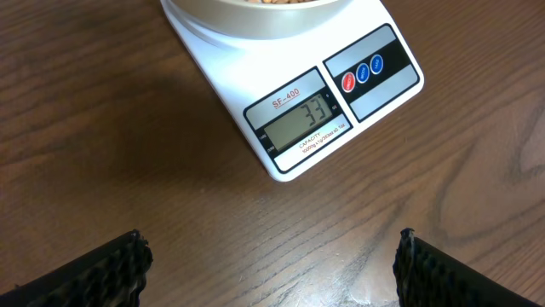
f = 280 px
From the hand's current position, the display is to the right.
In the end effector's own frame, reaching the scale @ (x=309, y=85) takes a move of 1.1 in right, 1.0 in up and 5.5 in forward.
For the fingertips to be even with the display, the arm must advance 5.0 in.
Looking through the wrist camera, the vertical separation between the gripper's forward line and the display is 0.2 in up.
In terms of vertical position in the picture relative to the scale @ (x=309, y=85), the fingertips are further down.
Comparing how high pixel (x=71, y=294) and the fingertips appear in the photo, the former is lower.
